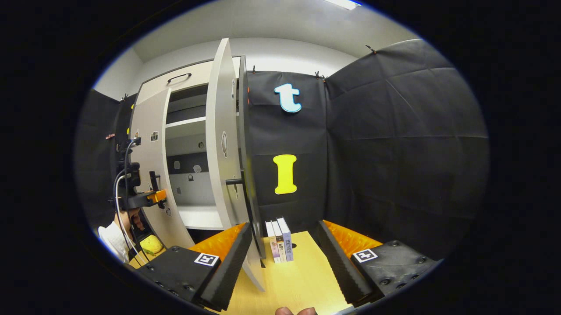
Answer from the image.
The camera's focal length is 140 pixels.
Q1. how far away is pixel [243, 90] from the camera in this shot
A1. ~27.2cm.

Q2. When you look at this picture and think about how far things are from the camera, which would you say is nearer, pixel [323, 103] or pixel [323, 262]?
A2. Pixel [323, 262].

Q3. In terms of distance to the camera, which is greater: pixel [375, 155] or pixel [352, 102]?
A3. Pixel [352, 102].

